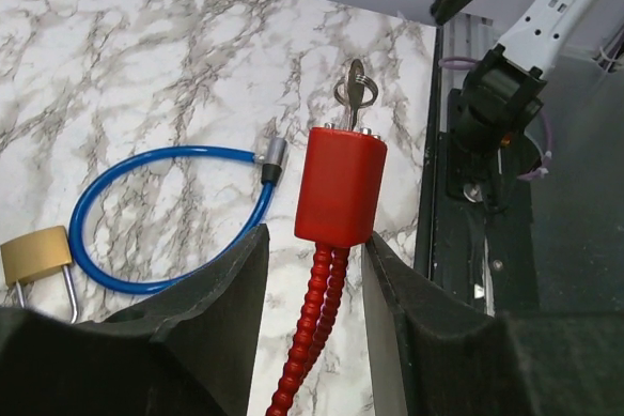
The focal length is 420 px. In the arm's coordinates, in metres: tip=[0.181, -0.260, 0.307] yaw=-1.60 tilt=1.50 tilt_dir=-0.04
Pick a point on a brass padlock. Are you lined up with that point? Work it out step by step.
Brass padlock: pixel (36, 255)
Spot straight below the gripper: (315, 240)
Error right in the image ≈ -0.251 m
Error up in the image ≈ 0.113 m (measured parallel to the ground, though from here the point appears below the landing spot)
Image right, in the arm's axes = (cos(yaw), sin(yaw)) = (cos(-1.60), sin(-1.60)) = (-0.029, -1.000)
Image up, in the arm's axes = (-sin(yaw), cos(yaw)) = (1.000, -0.029)
Move = error right × image right + error up × image up = -0.251 × (-0.029, -1.000) + 0.113 × (1.000, -0.029) = (0.120, 0.248) m
Goal = tip + move = (0.181, -0.260) + (0.120, 0.248) = (0.301, -0.012) m
Distance to move = √(0.120² + 0.248²) = 0.276 m
Lined up (within 0.02 m)? 0.276 ≥ 0.02, so no
